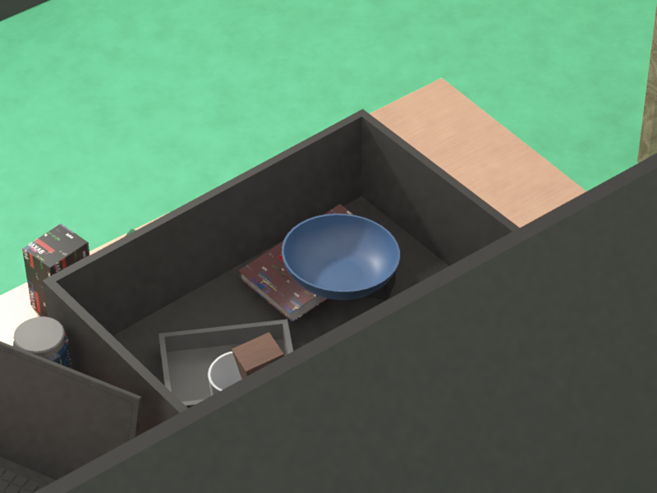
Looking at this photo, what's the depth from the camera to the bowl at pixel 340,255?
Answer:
3.14 metres
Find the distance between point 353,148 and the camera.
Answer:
3.25 metres
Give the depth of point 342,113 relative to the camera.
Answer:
4.57 metres
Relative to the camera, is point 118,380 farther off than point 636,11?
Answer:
nope
